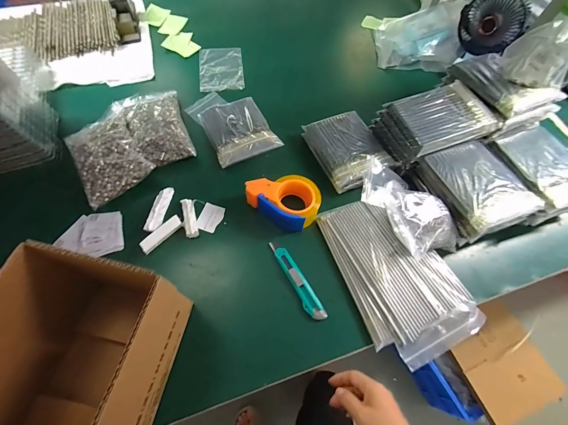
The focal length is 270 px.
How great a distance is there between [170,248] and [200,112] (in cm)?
36.7

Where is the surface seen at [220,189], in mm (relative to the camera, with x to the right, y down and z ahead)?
(-152, -55, 653)

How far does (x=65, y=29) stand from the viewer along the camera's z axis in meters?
0.821

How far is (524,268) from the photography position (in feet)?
1.786

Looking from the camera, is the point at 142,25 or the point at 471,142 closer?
the point at 471,142

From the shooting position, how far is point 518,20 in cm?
71.8

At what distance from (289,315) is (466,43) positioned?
90.2cm

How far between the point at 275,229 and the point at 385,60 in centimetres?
64.6

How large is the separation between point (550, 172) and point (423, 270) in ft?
1.084

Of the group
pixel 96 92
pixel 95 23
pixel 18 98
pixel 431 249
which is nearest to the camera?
pixel 431 249

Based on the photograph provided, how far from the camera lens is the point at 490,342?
0.919 metres

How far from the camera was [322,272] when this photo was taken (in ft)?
1.807

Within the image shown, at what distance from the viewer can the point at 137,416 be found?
1.146 ft

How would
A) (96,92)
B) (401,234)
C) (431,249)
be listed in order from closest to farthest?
(401,234), (431,249), (96,92)

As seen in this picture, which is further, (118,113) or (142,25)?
(142,25)

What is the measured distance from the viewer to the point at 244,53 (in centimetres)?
85.7

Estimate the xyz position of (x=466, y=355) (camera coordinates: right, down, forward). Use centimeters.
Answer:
(63.2, 49.6, 94.6)

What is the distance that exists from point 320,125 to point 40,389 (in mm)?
691

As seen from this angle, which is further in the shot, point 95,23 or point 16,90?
point 95,23

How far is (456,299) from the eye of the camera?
1.576 ft

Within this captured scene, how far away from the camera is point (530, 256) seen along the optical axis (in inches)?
22.03

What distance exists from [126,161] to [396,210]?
0.561m

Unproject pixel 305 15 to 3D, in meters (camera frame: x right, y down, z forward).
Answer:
(0.078, -0.713, 0.988)
